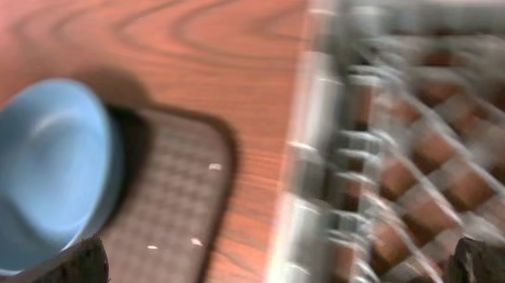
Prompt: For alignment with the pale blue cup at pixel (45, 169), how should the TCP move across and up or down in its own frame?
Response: Move the gripper 27.3cm to the left and 13.2cm down.

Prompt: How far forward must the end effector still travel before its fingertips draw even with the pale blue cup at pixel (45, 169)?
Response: 28.7cm more.

